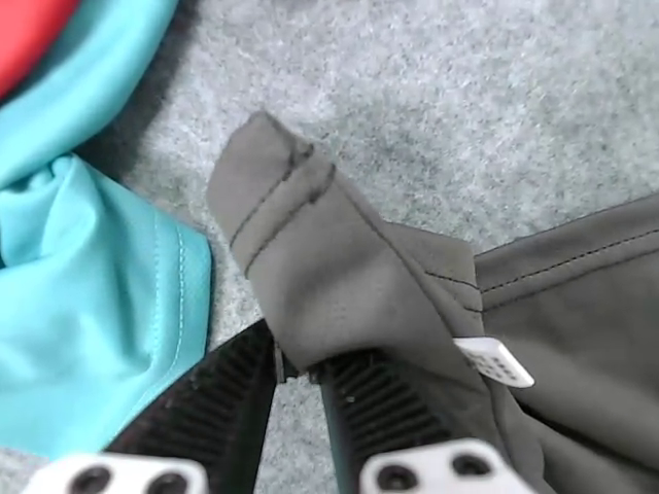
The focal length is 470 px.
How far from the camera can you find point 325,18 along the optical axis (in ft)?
0.448

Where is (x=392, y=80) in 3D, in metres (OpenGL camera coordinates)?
(0.022, 0.048, -0.140)

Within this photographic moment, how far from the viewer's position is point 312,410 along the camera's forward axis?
156 millimetres

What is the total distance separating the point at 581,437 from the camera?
0.472 feet

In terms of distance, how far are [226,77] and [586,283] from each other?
125 millimetres

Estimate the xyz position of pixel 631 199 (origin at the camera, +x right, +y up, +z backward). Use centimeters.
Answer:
(9.8, 1.4, -14.8)

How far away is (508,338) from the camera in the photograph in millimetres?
145

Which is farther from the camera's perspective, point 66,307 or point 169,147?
point 169,147

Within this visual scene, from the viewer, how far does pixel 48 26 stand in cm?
11.5

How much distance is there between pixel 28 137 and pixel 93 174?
0.68 inches

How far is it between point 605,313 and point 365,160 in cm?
8.8

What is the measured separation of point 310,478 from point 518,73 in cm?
14.7

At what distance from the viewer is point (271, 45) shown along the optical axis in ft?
0.450

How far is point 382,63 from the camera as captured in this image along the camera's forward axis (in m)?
0.139

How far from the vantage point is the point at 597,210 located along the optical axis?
0.148 metres

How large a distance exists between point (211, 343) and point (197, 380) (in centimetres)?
5.8

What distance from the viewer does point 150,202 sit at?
0.469 ft

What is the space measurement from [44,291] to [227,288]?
5.0 cm

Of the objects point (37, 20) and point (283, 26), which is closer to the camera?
point (37, 20)

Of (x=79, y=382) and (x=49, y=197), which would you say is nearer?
(x=49, y=197)

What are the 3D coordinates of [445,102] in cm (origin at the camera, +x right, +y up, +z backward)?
(3.8, 4.2, -14.1)
